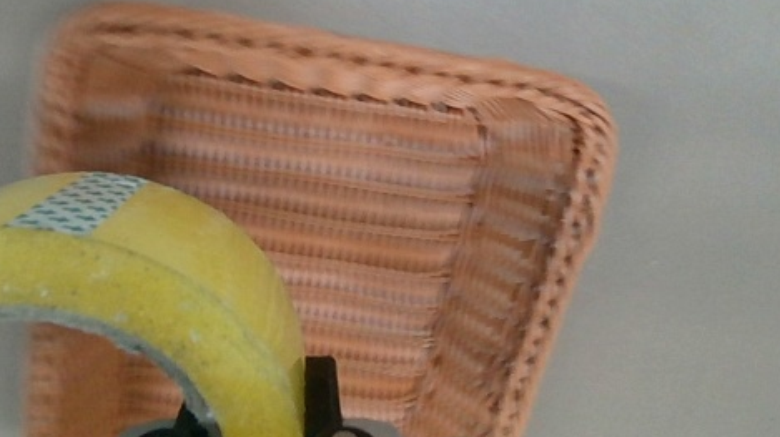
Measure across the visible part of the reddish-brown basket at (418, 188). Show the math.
Physical span ≈ 24.2 cm
Opposite edges: (35, 152), (570, 286)
Span in pixels = √((570 - 35)² + (286 - 152)²) = 552 px
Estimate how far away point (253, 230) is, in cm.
33.8
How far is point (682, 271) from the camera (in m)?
0.35
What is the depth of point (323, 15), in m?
0.31
